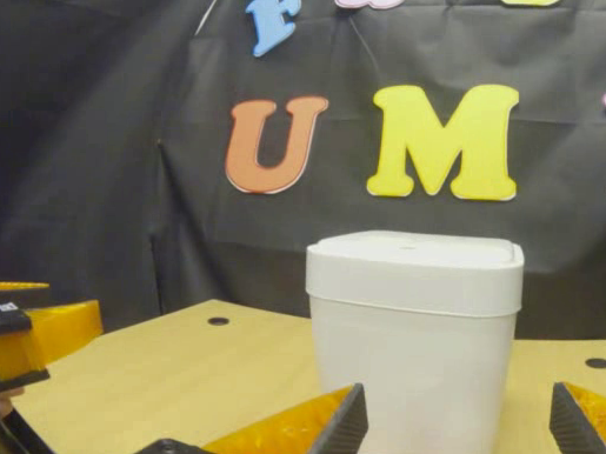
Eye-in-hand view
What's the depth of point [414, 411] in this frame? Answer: About 31.5 centimetres.
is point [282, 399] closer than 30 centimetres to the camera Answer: No.
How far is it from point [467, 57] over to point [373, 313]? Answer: Straight line: 78.0 centimetres.
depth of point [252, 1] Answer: The depth is 113.4 centimetres.
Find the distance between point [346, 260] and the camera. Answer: Roughly 32.6 centimetres.
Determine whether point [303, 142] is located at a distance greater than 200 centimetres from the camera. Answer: No.
